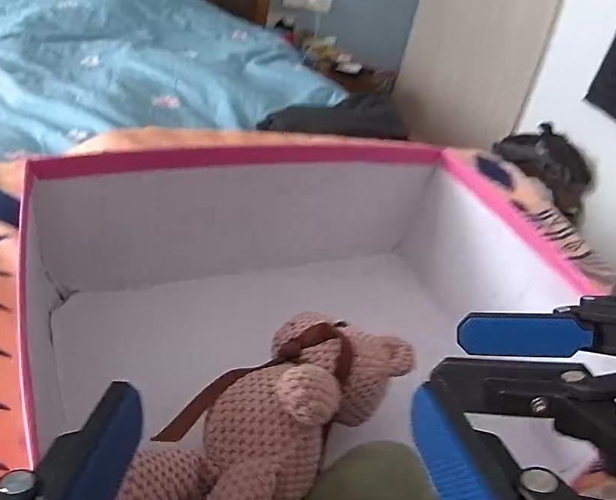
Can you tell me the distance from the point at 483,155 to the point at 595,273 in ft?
0.798

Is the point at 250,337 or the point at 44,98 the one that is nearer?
the point at 250,337

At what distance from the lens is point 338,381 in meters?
0.210

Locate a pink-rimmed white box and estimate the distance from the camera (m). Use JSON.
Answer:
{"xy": [199, 219], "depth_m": 0.286}

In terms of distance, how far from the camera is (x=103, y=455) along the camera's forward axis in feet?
0.262

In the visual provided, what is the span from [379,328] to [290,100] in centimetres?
84.6

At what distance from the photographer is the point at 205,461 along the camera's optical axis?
0.546 ft

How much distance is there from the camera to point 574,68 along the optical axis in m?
1.511

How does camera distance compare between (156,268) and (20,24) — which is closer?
(156,268)

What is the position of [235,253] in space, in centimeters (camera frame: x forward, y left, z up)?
(32.0, 5.0, -0.2)

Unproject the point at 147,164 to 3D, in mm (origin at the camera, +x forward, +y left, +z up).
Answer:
(246, 89, 48)

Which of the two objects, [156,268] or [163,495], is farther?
[156,268]

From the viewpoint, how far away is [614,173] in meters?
1.421

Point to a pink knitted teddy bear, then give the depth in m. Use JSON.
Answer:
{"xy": [267, 430], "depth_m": 0.169}

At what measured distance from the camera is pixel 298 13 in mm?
2042

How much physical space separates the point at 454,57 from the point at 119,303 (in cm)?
219.0

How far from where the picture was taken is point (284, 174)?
294 mm

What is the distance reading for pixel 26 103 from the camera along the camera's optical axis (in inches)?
28.32

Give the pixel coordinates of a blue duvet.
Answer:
(64,68)

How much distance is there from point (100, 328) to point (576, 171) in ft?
5.432
